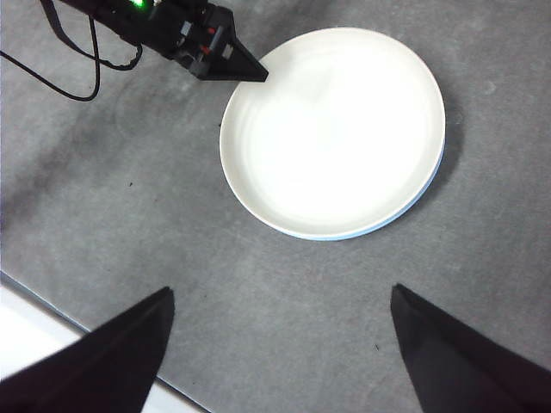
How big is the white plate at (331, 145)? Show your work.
True size ≈ 21.0 cm
Edge pixels: (220, 134), (443, 134)
Apparent size = 443 − 220 = 223 px
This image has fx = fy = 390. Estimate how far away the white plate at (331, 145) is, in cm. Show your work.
Depth = focal length × true size ÷ apparent size = 390 × 21.0 ÷ 223 = 36.7 cm
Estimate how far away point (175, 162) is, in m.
0.43
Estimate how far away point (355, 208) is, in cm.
34.9
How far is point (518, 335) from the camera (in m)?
0.29
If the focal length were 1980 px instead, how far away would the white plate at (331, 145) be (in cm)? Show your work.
Depth = focal length × true size ÷ apparent size = 1980 × 21.0 ÷ 223 = 186.5 cm
